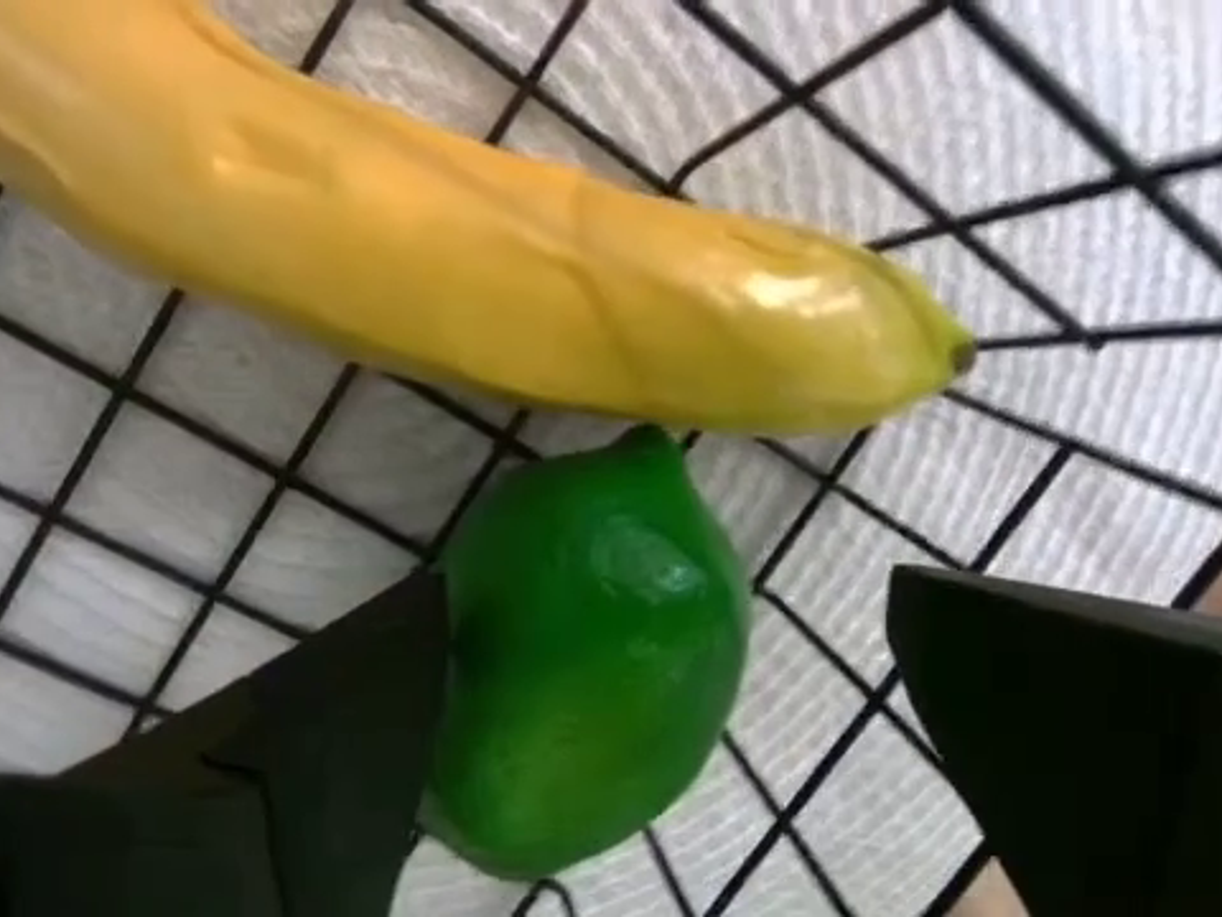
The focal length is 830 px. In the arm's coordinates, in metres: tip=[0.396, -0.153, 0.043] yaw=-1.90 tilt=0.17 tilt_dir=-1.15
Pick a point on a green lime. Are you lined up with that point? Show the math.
Green lime: at (586, 648)
Where the gripper would land: (674, 599)
Offset right in the image ~ -0.012 m
Offset up in the image ~ -0.005 m
Image right, in the arm's axes = (cos(yaw), sin(yaw)) = (cos(-1.90), sin(-1.90)) = (-0.323, -0.946)
Image up, in the arm's axes = (-sin(yaw), cos(yaw)) = (0.946, -0.323)
Move = offset right * image right + offset up * image up = -0.012 * (-0.323, -0.946) + (-0.005) * (0.946, -0.323) = (-0.001, 0.013) m
Target = tip + move = (0.396, -0.153) + (-0.001, 0.013) = (0.395, -0.140) m
Length of the move = sqrt((-0.001)**2 + 0.013**2) = 0.013 m
Lined up (within 0.02 m)? 0.013 < 0.02, so yes
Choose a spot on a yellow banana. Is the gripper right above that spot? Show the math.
Yellow banana: at (403, 217)
Where the gripper would land: (674, 599)
Offset right in the image ~ -0.032 m
Offset up in the image ~ 0.048 m
Image right, in the arm's axes = (cos(yaw), sin(yaw)) = (cos(-1.90), sin(-1.90)) = (-0.323, -0.946)
Image up, in the arm's axes = (-sin(yaw), cos(yaw)) = (0.946, -0.323)
Move = offset right * image right + offset up * image up = -0.032 * (-0.323, -0.946) + 0.048 * (0.946, -0.323) = (0.056, 0.015) m
Target = tip + move = (0.396, -0.153) + (0.056, 0.015) = (0.452, -0.138) m
Length of the move = sqrt(0.056**2 + 0.015**2) = 0.058 m
Lined up (within 0.02 m)? 0.058 >= 0.02, so no
